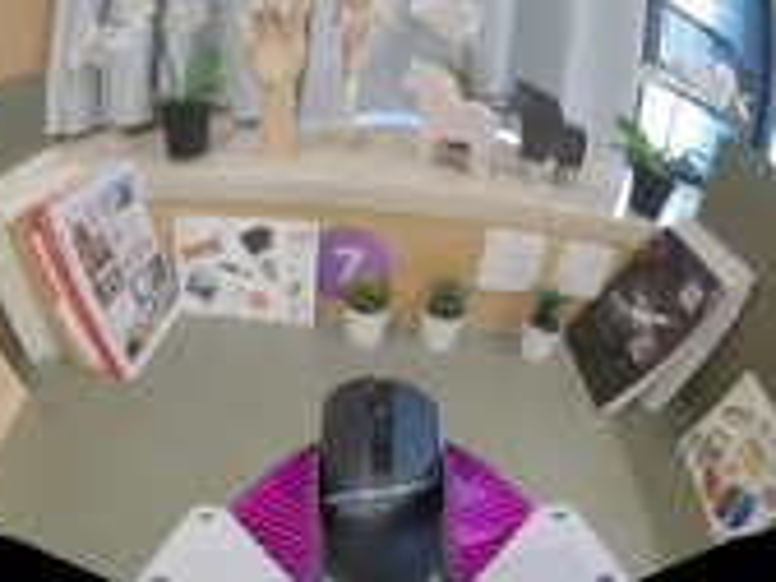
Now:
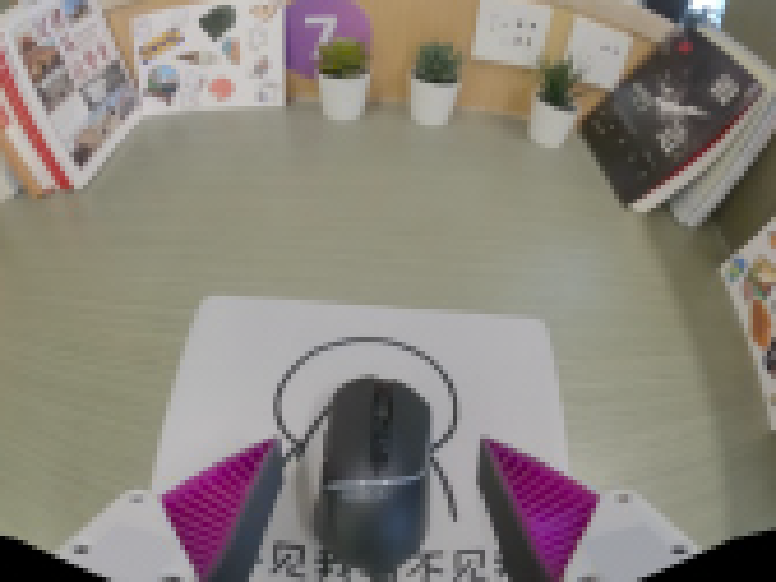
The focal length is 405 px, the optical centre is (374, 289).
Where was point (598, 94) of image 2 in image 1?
[581, 304]
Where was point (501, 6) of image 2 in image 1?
[503, 241]
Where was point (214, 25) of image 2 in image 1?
[254, 242]
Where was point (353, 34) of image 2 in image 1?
[377, 268]
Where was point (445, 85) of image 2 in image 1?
[452, 319]
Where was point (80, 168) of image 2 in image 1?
[131, 361]
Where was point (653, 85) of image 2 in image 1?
[630, 293]
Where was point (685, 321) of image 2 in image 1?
[642, 498]
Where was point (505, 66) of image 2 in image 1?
[503, 292]
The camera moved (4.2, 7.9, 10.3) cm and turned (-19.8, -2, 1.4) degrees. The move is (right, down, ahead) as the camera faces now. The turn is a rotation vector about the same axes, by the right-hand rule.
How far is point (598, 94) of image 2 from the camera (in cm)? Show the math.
Match in image 1: (581, 304)
Lens distortion: too large to triangulate
Depth by eye: about 42.7 cm
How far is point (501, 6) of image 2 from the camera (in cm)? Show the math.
Match in image 1: (503, 241)
Lens distortion: too large to triangulate
Depth by eye: about 35.3 cm
